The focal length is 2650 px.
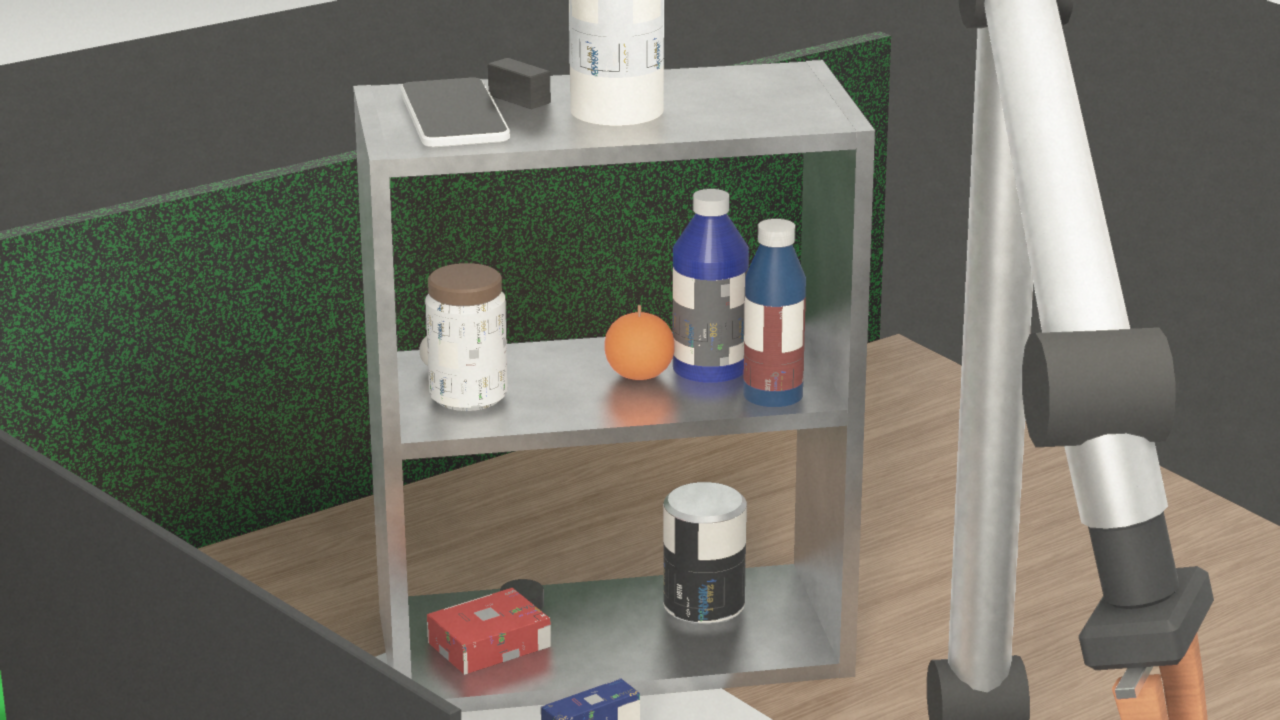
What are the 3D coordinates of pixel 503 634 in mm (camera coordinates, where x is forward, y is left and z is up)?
(2310, 119, -239)

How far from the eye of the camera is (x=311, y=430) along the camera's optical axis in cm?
263.4

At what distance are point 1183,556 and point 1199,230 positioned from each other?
10.401 ft

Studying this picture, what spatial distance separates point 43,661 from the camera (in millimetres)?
1811

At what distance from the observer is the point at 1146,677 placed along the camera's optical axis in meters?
1.39

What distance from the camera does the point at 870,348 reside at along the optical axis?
2970 mm

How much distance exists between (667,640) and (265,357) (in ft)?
1.68

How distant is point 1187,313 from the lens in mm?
5191

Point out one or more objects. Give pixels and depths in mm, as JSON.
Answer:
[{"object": "box", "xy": [488, 630], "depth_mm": 2313}, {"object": "jar", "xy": [466, 337], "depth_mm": 2183}]

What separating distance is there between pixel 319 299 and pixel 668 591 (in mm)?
476

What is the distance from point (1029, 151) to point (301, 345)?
118.1cm

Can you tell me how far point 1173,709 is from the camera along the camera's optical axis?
57.60 inches

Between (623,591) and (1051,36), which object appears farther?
(623,591)

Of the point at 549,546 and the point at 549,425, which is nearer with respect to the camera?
the point at 549,425

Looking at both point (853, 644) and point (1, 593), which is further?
point (853, 644)

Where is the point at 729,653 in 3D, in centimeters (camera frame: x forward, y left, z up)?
(233.4, -7.9, -25.8)

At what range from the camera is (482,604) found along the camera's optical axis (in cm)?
235.4

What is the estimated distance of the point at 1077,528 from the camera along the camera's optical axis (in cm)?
257.9
